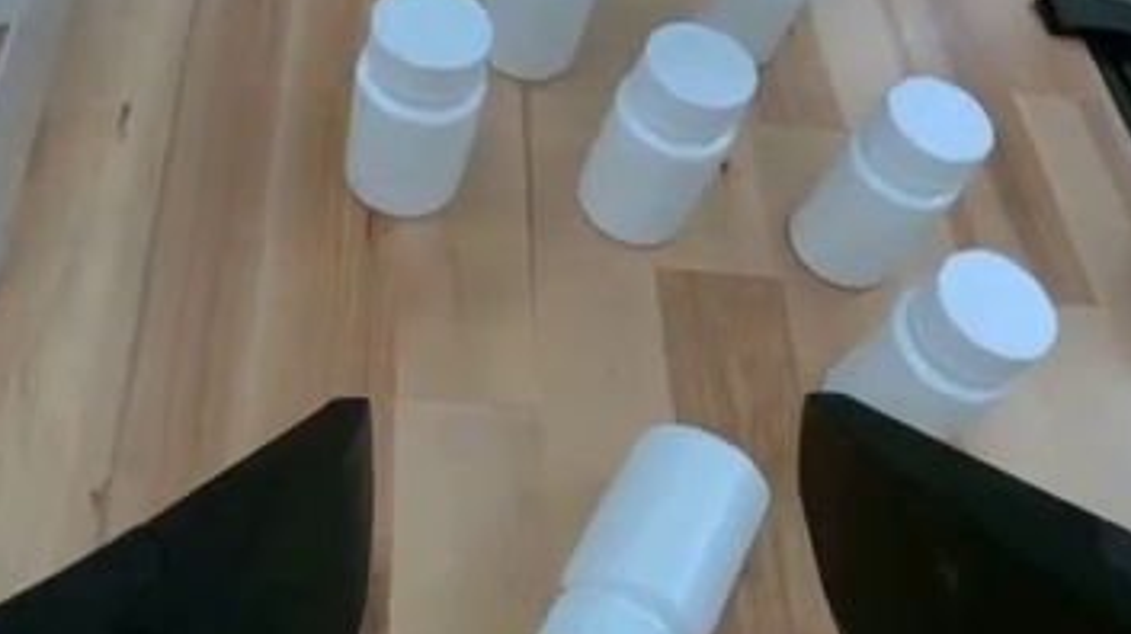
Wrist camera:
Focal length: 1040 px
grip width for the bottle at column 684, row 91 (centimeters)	3.8
